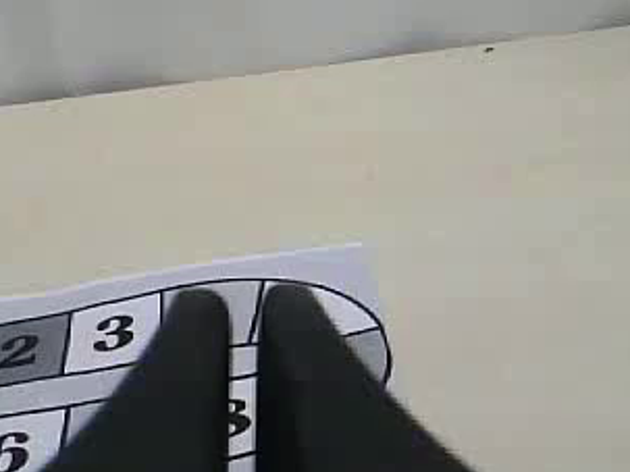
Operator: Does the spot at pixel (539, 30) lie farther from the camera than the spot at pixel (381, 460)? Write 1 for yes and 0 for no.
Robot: 1
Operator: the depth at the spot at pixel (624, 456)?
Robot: roughly 40.2 centimetres
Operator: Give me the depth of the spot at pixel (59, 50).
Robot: roughly 71.7 centimetres
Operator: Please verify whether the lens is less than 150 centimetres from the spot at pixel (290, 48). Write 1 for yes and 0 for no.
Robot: 1
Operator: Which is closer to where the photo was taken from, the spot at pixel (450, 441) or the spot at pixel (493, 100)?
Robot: the spot at pixel (450, 441)
